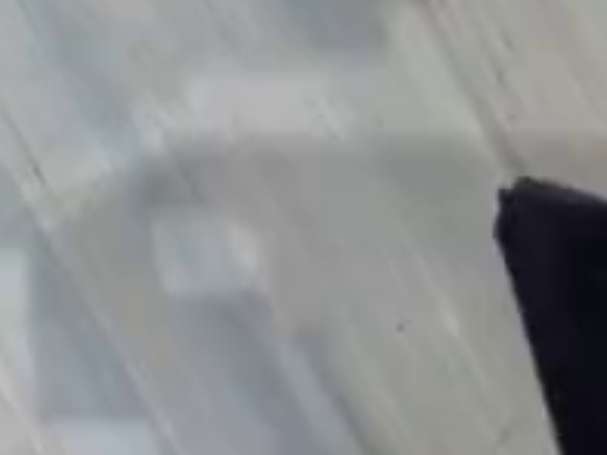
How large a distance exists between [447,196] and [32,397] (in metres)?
0.156

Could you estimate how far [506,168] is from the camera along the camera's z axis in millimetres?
383

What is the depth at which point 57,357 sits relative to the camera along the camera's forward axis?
38.6cm

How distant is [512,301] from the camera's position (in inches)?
15.34

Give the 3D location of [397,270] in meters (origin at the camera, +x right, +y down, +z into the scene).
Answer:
(0.031, 0.014, 0.386)

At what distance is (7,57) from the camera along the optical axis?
370mm

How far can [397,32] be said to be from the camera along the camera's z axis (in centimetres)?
37.5

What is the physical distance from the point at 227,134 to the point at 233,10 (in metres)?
0.041

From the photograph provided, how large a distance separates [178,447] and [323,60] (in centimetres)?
14.1

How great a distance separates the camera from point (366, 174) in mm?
381

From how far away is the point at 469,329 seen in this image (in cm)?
39.0

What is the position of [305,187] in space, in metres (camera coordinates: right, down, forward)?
(0.000, -0.014, 0.381)

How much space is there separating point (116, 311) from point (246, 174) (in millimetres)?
64

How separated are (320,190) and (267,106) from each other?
0.033 metres

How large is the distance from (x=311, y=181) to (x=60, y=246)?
3.44 inches

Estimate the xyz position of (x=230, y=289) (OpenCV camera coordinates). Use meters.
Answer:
(-0.025, 0.021, 0.385)

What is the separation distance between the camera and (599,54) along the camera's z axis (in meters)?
0.379

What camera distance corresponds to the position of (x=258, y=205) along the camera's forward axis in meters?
0.381
